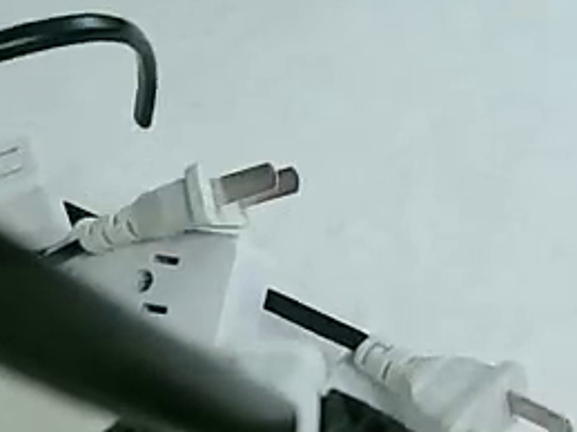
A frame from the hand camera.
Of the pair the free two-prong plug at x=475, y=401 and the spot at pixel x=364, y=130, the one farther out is the spot at pixel x=364, y=130.
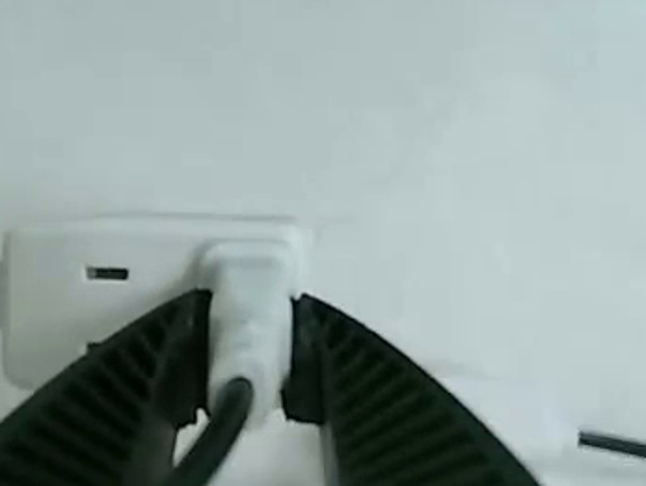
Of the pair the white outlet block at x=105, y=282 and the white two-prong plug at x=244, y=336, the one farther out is the white outlet block.
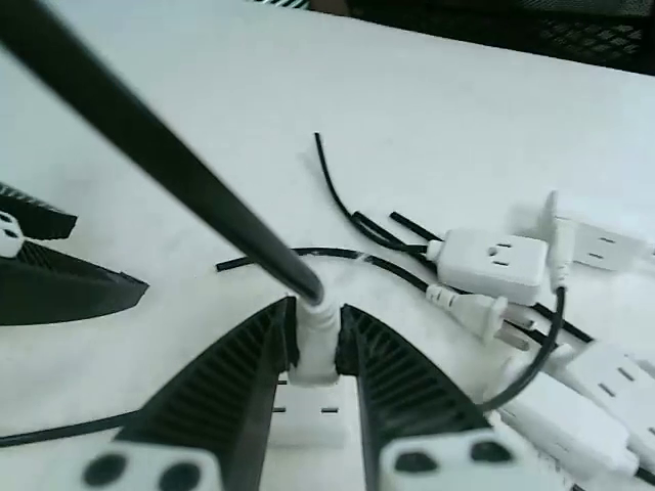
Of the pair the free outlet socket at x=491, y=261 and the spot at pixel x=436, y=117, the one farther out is the spot at pixel x=436, y=117.
